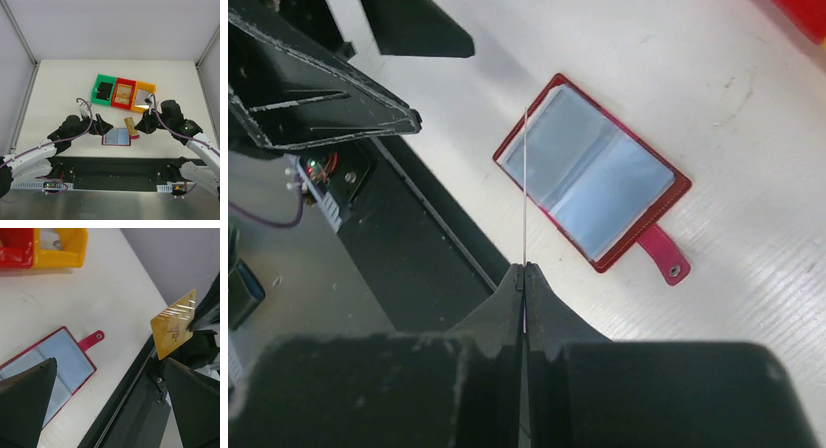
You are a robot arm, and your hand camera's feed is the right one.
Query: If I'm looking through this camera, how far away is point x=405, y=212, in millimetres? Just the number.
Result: 423
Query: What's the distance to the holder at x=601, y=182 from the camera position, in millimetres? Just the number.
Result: 304
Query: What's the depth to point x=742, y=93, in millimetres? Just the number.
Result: 265
